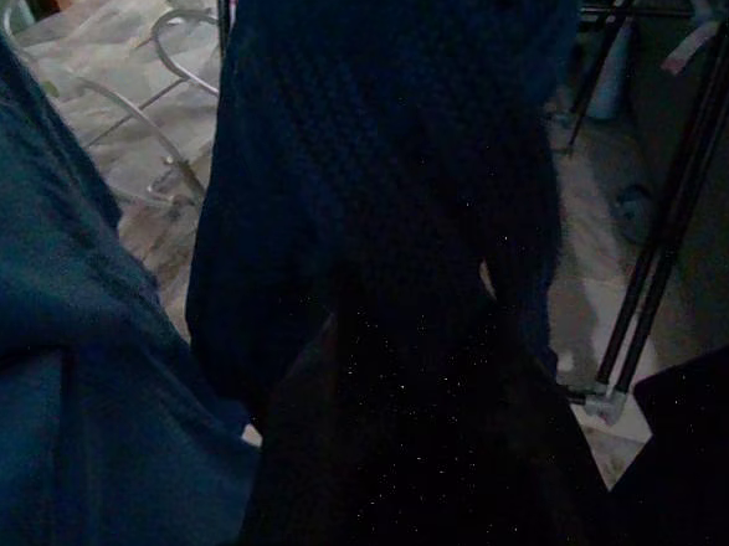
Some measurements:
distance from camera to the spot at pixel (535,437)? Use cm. 5.7 cm
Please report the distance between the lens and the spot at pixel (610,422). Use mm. 755 mm
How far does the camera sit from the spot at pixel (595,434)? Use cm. 75.3 cm
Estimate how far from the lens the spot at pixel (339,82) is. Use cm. 6.0 cm
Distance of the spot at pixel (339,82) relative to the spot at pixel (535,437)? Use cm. 4.7 cm
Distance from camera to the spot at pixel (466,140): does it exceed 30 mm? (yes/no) yes
